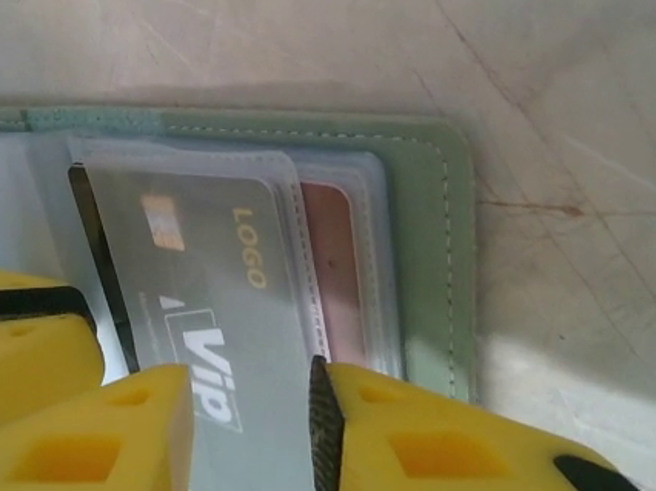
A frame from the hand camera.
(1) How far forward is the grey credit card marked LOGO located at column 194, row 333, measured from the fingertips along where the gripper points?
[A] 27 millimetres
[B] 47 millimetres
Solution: A
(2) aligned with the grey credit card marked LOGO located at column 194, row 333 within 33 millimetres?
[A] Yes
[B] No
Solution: A
